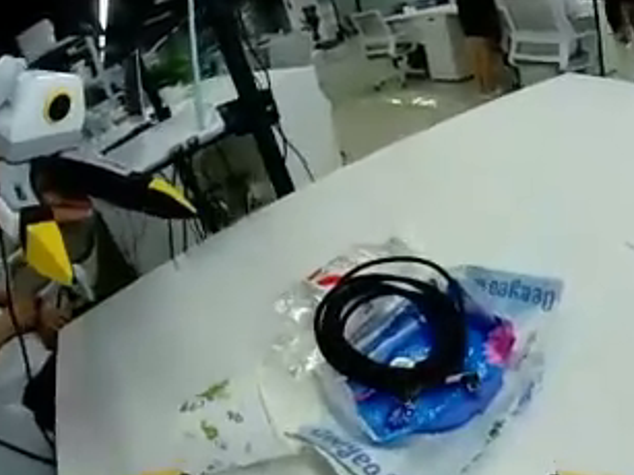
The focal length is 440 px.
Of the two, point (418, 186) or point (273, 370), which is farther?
point (418, 186)

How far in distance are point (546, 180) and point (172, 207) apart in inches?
16.90

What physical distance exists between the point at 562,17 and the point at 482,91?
1293 millimetres

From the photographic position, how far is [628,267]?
12.58 inches

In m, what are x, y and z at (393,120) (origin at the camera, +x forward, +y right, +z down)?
(3.446, 0.606, -0.961)

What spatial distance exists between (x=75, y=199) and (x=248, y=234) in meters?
0.302

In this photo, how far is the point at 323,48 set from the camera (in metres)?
5.097

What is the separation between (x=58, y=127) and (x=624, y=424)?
1.482ft

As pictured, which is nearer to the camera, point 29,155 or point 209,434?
point 209,434

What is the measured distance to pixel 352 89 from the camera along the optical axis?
4742 millimetres

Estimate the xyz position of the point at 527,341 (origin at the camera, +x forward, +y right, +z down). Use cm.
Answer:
(28.1, 15.1, 7.3)

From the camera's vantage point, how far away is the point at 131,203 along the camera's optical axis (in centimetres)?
32.4

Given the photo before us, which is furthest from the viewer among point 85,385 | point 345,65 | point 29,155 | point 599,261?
point 345,65

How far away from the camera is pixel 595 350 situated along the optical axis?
26.4 cm

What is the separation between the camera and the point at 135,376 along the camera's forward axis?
16.12 inches

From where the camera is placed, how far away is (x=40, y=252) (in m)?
0.243

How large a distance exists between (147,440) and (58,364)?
0.804 ft

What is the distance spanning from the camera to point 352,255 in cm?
37.2

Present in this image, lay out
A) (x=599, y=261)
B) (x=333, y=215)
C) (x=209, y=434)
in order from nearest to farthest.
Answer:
(x=209, y=434), (x=599, y=261), (x=333, y=215)

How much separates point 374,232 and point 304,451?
282mm

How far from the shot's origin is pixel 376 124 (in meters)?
3.462

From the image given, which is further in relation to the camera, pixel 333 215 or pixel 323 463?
pixel 333 215

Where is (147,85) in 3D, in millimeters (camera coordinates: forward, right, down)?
(1359, -584, -527)
